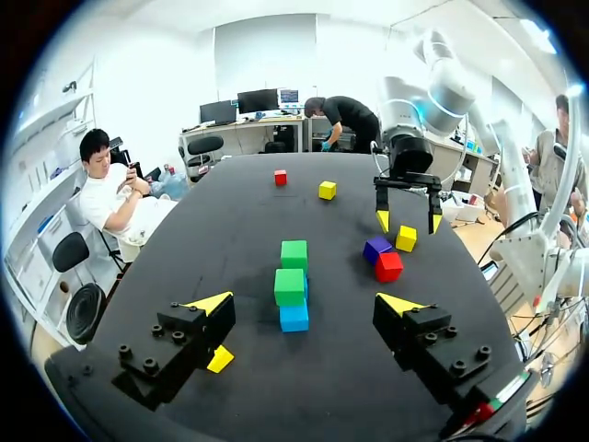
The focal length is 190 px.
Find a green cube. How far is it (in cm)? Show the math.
Position in the image: (289, 281)
Edges: (274, 287), (304, 287)
Size in the image = 304 - 274 = 30 px
Actual size ≈ 2.9 cm
Distance = focal length * actual size / size in the image = 190 * 2.9 / 30 = 18.4 cm
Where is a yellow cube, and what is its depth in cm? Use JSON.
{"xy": [408, 234], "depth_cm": 29.3}
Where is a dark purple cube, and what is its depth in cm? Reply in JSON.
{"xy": [377, 246], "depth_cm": 27.2}
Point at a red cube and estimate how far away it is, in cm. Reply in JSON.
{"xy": [389, 266], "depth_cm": 24.0}
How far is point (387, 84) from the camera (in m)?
0.325
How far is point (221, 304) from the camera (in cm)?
8.7
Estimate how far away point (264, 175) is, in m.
0.567
